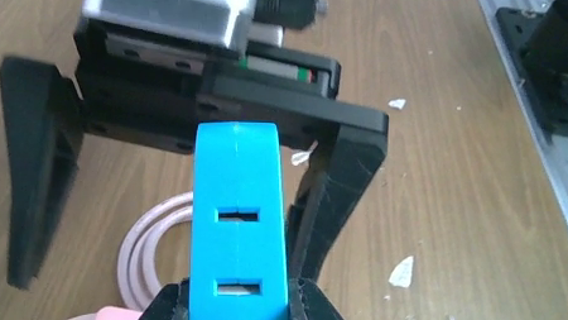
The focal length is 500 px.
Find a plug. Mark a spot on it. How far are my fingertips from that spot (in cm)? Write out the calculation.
Where the fingertips would meet: at (240, 313), depth: about 9.5 cm
Plug: at (236, 194), depth: about 9.0 cm
Forward = object depth - fingertip depth = 9.0 - 9.5 = -0.5 cm
Right of the fingertips: about -0.1 cm
Down from the fingertips: about -2.4 cm
Straight-line distance = sqrt(forward^2 + right^2 + down^2) = sqrt((-0.5)^2 + (-0.1)^2 + (-2.4)^2) = 2.5 cm
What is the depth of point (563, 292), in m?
0.34
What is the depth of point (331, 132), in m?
0.18
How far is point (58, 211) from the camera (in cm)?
19.3
